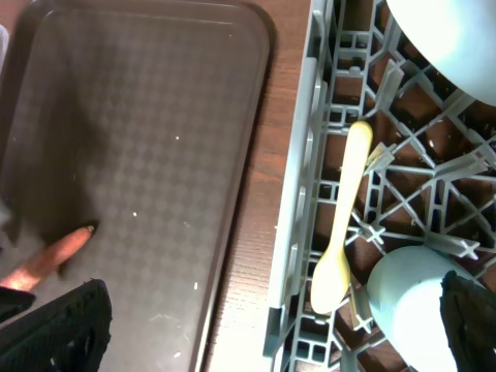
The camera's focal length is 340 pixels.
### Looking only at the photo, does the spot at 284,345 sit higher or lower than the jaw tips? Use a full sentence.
The spot at 284,345 is lower in the photo.

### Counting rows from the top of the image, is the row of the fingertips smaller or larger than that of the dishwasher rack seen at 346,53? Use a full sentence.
The row number is larger for the fingertips.

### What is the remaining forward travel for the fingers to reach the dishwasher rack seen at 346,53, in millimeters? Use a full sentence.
Counting only the direction the gripper points, the dishwasher rack seen at 346,53 is ahead of the jaw tips by 242 mm.

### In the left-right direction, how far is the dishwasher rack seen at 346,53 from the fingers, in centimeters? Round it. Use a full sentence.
To line the gripper up with the dishwasher rack seen at 346,53, it needs to move 7 cm to the right.

